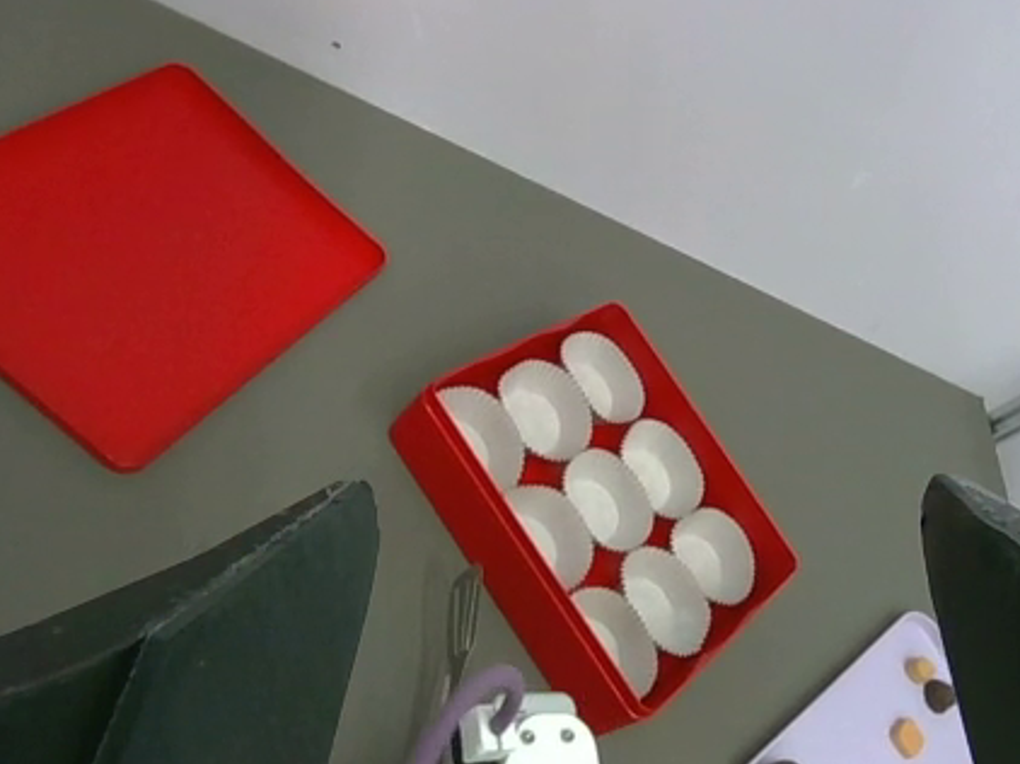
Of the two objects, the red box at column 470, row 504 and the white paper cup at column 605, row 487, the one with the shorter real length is the white paper cup.
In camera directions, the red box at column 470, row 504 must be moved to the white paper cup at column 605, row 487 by 8 cm to the right, 0 cm up and 9 cm forward.
